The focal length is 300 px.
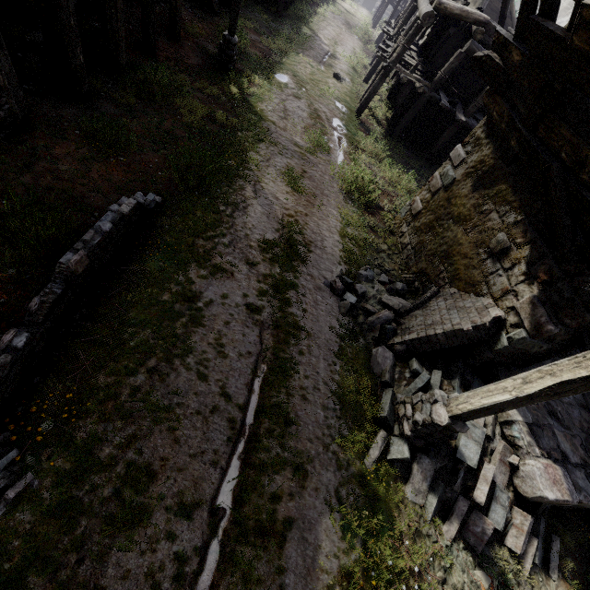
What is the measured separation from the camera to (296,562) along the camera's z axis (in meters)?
3.60

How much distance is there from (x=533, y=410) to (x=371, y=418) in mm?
3291

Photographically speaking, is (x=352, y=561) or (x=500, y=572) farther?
(x=500, y=572)

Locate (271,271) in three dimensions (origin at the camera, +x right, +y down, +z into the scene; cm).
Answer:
(-52, -52, 650)

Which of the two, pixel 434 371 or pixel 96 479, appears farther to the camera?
pixel 434 371

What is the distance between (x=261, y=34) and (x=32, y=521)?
23.0m

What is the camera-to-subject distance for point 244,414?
4457 millimetres

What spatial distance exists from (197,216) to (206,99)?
6.55 metres

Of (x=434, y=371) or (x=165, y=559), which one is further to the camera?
(x=434, y=371)

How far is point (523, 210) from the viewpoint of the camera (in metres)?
6.01

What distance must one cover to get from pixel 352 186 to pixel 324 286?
215 inches

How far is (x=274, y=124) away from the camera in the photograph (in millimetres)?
11180

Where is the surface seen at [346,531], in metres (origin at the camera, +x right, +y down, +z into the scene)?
(0.70, 3.23, 4.04)

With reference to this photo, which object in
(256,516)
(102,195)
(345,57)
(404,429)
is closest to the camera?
(256,516)

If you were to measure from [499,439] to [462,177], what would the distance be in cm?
637

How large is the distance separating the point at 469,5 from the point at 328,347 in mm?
21042

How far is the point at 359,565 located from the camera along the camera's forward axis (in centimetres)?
387

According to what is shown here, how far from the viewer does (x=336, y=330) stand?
616cm

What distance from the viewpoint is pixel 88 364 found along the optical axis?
4105 mm

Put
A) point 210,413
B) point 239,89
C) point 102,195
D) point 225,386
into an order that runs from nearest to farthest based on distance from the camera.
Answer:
point 210,413
point 225,386
point 102,195
point 239,89

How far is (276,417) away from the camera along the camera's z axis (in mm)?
4500

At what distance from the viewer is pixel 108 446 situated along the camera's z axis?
3.55 meters

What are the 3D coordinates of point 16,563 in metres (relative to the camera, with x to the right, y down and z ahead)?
(-2.44, 2.35, 2.58)
